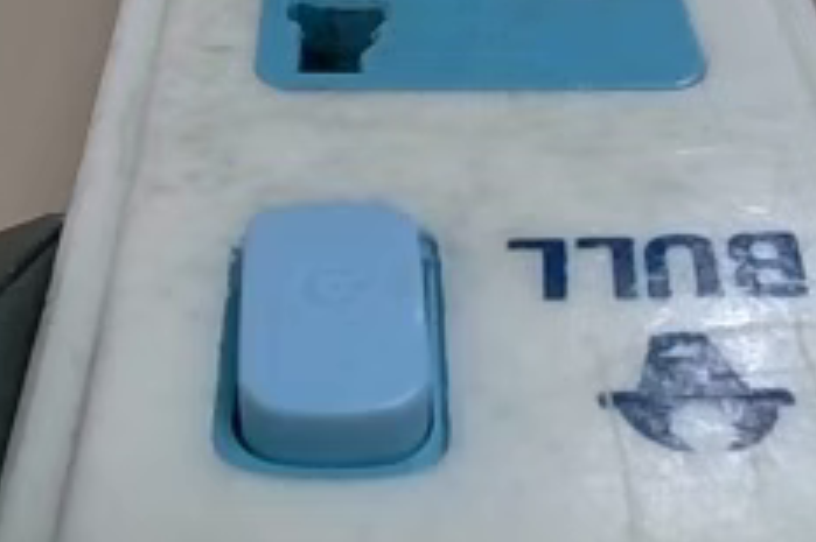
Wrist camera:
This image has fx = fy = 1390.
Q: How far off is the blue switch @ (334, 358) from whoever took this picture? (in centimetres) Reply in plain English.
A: Close to 7.2 cm.
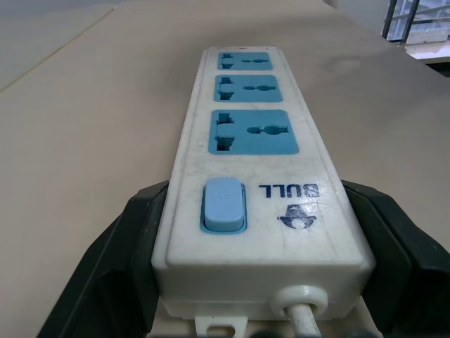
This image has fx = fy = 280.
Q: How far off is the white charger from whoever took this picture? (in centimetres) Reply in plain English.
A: Close to 7.0 cm.
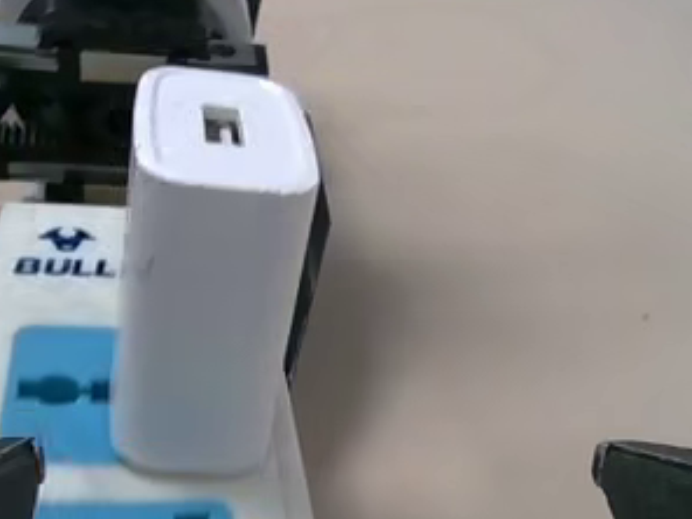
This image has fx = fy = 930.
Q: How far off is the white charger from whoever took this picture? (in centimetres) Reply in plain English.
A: Close to 11.0 cm.
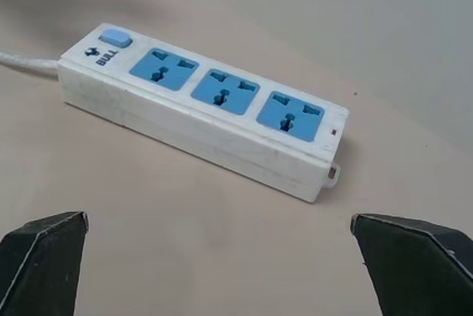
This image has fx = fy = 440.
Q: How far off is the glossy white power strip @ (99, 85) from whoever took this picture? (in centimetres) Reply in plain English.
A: Close to 27.4 cm.
